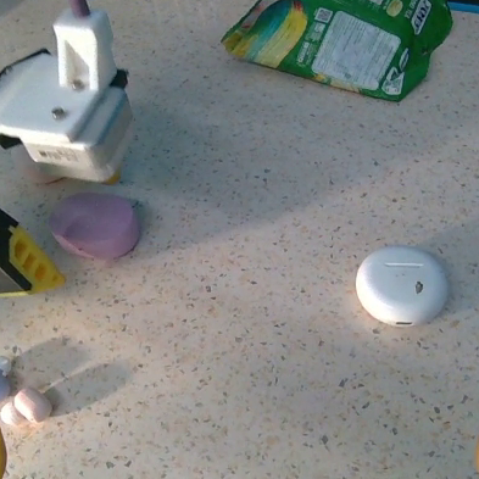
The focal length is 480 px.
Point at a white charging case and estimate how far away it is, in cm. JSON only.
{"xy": [402, 285], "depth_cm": 26.0}
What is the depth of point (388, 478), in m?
0.23
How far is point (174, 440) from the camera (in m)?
0.25
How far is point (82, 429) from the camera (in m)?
0.26
